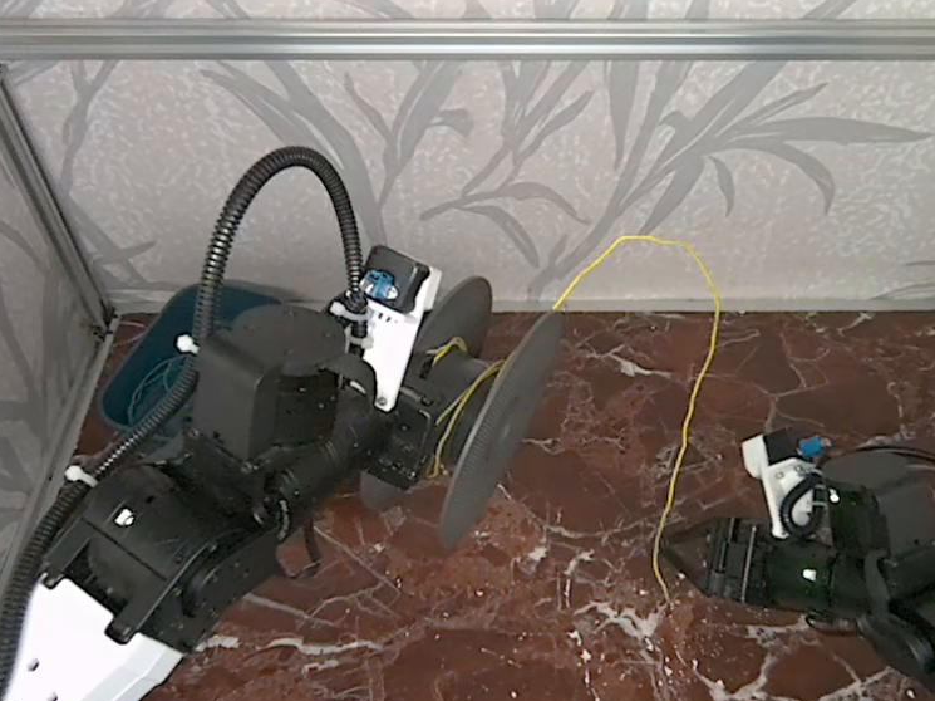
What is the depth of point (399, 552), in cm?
100.7
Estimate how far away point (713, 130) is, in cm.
108.2
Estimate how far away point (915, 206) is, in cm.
116.9
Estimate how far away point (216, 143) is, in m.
1.083
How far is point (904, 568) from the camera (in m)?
0.632
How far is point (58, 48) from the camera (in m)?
0.961
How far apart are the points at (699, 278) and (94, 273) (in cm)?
80.6
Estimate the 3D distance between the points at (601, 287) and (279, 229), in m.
0.435
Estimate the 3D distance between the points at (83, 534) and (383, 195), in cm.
77.2
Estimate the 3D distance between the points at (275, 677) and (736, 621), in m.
0.471
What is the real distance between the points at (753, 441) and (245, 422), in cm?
47.8
